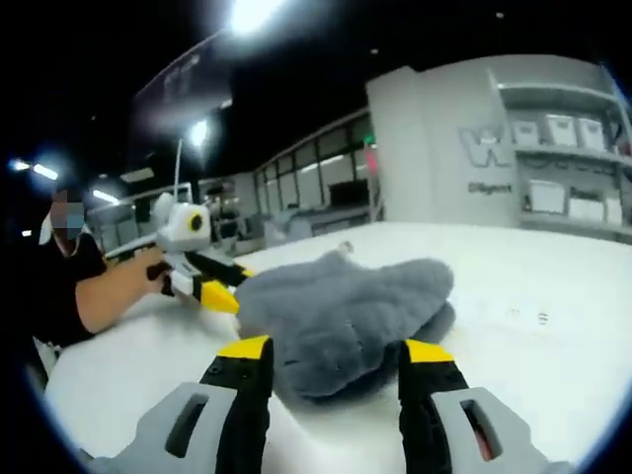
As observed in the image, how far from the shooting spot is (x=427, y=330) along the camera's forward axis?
0.17m

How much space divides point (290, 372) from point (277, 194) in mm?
5533

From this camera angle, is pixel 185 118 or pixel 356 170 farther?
pixel 356 170

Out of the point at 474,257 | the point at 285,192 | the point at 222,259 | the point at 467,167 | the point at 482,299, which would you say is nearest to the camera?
the point at 482,299

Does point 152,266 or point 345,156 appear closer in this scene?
point 152,266

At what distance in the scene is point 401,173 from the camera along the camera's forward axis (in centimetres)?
229.0

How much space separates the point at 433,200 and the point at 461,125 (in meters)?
0.98

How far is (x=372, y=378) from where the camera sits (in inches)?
5.30

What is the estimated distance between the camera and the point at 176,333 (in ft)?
0.69

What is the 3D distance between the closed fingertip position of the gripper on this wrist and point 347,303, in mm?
19

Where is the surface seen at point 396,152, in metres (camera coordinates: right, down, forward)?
(0.814, -1.133, 2.249)

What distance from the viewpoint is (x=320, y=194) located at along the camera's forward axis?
4297 millimetres

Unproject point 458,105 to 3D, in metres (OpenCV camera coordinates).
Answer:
(1.475, -1.609, 1.626)

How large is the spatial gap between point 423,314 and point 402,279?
33 millimetres

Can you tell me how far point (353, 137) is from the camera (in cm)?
338.3

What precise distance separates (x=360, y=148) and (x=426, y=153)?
61.63 inches

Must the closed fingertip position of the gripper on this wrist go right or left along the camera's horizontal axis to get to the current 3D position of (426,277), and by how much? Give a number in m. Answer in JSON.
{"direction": "right", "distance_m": 0.068}

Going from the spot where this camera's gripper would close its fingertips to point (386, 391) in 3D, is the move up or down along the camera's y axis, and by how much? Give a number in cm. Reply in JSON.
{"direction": "down", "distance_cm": 4.9}

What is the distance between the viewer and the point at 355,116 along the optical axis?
10.301 ft

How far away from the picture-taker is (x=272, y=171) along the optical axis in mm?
5247

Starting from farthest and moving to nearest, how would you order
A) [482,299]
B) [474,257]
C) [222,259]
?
[474,257]
[222,259]
[482,299]

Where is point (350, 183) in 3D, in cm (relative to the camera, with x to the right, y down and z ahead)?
(34.5, -102.7, 327.0)

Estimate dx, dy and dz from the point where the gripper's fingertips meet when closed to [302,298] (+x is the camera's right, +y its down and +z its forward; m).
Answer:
(-0.030, -0.017, 0.023)

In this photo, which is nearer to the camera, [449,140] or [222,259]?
[222,259]

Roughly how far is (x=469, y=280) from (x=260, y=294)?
0.939ft

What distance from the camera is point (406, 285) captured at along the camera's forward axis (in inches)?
5.93

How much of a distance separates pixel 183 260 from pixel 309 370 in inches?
8.72
